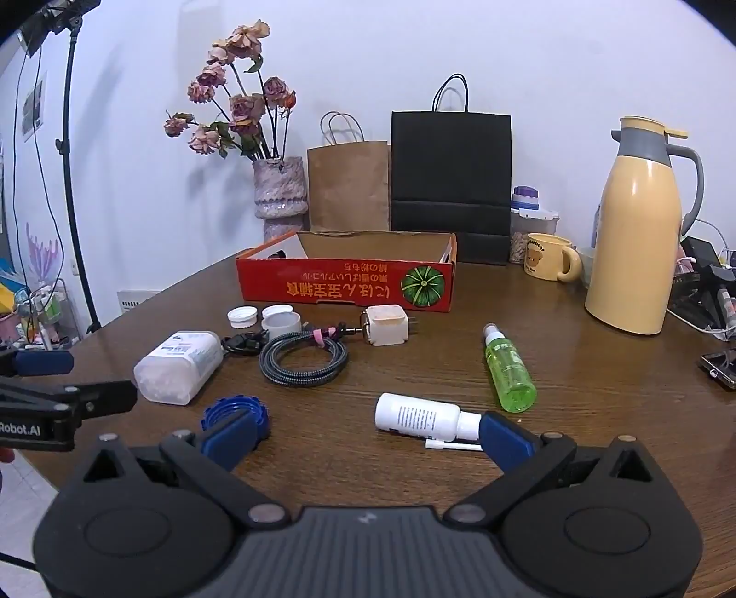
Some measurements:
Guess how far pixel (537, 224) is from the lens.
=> 64.1 cm
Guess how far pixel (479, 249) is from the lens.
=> 69.2 cm
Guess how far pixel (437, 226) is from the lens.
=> 69.7 cm
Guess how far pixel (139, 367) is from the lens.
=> 28.0 cm
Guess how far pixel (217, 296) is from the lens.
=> 56.5 cm
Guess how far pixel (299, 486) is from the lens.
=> 21.3 cm
